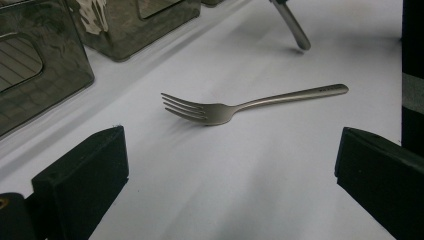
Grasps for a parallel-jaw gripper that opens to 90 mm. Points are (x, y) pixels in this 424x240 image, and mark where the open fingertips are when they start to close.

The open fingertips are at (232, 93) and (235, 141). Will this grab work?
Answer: No

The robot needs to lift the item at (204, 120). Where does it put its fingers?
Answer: [[150, 144], [206, 90]]

